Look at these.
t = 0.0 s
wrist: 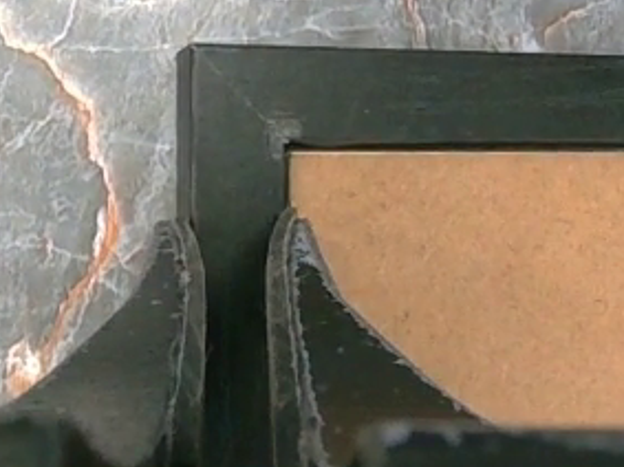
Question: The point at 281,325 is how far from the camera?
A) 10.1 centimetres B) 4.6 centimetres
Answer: A) 10.1 centimetres

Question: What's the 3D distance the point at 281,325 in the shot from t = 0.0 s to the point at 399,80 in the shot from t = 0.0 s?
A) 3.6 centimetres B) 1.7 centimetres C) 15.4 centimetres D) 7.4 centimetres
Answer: D) 7.4 centimetres

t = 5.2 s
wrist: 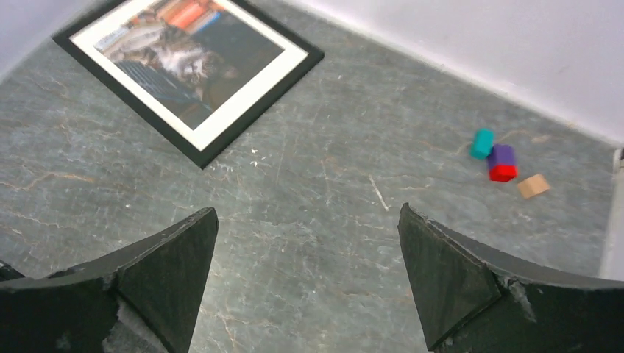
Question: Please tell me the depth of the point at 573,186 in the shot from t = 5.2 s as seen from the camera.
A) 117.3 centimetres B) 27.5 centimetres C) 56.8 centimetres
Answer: C) 56.8 centimetres

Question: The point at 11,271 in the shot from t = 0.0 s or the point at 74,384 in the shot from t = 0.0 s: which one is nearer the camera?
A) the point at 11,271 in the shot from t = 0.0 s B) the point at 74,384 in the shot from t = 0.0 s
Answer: B) the point at 74,384 in the shot from t = 0.0 s

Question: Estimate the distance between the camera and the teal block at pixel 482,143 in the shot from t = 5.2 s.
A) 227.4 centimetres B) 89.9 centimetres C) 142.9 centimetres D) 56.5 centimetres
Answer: D) 56.5 centimetres

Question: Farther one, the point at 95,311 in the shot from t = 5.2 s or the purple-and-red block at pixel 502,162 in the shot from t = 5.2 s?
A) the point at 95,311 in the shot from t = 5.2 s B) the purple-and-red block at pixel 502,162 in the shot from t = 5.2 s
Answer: B) the purple-and-red block at pixel 502,162 in the shot from t = 5.2 s

